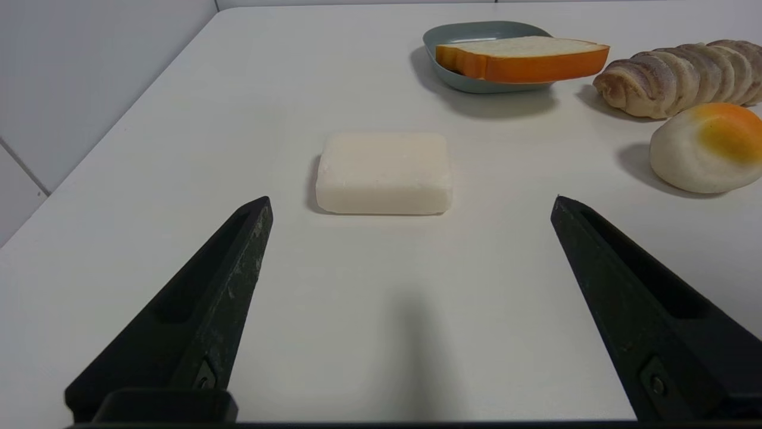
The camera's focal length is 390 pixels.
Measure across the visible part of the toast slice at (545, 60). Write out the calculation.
Real span ≈ 14.4 cm
Edge pixels: (437, 60), (606, 60)
Span in the image = 606 − 437 = 169 px
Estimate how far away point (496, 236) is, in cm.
23.3
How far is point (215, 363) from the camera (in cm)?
8.0
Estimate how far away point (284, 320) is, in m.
0.196
